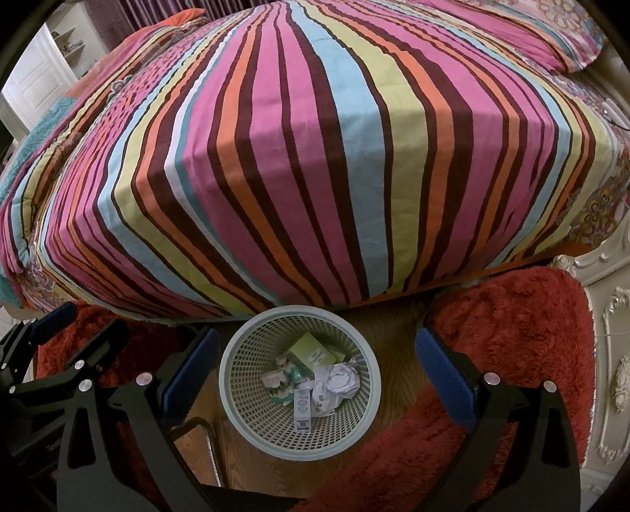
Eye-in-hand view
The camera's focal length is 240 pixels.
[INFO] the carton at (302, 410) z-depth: 36 cm
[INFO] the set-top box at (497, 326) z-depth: No set-top box in this image
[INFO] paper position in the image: (341, 380)
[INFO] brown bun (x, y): Not in the image
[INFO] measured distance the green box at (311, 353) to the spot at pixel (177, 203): 35 cm
